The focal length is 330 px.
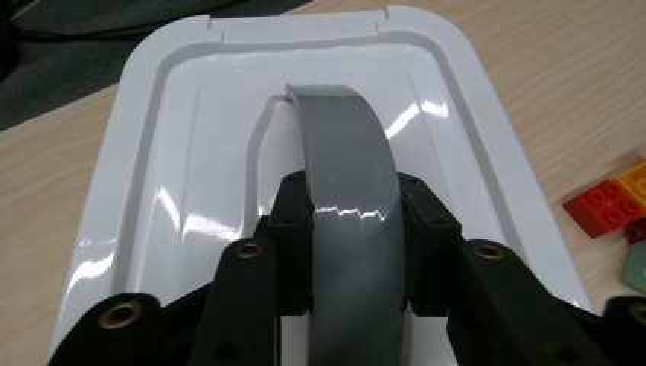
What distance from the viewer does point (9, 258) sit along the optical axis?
25.5 cm

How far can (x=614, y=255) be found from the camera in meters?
0.242

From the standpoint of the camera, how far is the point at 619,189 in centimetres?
24.0

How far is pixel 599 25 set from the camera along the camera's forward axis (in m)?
0.352

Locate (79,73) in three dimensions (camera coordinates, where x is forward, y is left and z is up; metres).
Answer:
(1.227, 0.910, 0.409)

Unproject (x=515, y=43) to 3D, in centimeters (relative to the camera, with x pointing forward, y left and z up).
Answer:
(34.3, -20.2, 14.6)

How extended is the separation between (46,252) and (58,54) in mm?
1424

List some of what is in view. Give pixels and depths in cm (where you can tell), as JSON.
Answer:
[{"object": "red brick", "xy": [605, 205], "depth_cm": 23.9}, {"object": "white lid", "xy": [183, 189]}, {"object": "grey handle", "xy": [346, 189]}]

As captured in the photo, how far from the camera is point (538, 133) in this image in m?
0.293

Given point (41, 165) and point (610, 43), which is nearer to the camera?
point (41, 165)

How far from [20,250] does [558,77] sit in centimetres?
49.8

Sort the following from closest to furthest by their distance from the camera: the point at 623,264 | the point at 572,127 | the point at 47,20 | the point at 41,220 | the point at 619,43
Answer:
the point at 623,264 < the point at 41,220 < the point at 572,127 < the point at 619,43 < the point at 47,20

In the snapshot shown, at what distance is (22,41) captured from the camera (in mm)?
1317

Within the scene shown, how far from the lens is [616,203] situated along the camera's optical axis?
0.239m

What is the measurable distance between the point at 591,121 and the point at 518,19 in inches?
5.60

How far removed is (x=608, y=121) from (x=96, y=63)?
1.525m

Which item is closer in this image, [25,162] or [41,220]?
[41,220]

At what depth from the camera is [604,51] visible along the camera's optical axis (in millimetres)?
335
